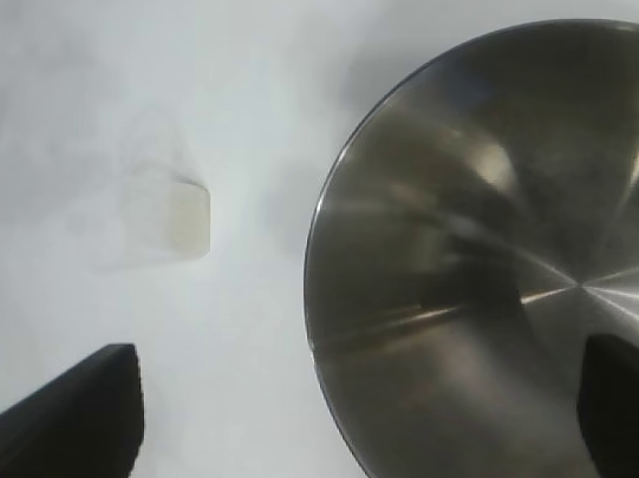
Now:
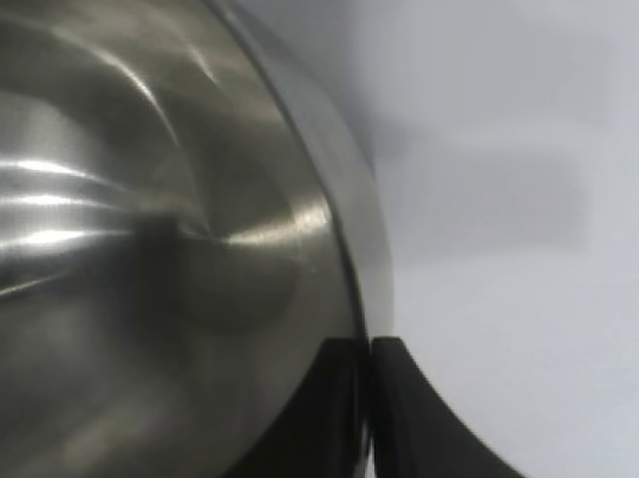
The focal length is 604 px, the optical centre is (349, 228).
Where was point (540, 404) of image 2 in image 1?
out of view
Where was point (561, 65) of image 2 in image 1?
out of view
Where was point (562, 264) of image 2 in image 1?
out of view
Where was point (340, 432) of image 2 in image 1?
on the gripper
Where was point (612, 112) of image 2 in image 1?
out of view
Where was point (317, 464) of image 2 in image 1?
on the gripper
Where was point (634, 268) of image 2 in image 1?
out of view
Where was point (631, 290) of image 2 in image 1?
out of view
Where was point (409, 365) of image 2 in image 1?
on the gripper
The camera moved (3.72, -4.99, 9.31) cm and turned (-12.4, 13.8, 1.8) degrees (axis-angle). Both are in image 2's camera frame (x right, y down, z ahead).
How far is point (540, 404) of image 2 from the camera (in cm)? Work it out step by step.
Match in image 1: out of view, so can't triangulate
Estimated depth ≈ 22.5 cm
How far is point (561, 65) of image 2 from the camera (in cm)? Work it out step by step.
Match in image 1: out of view, so can't triangulate
Estimated depth ≈ 20.9 cm
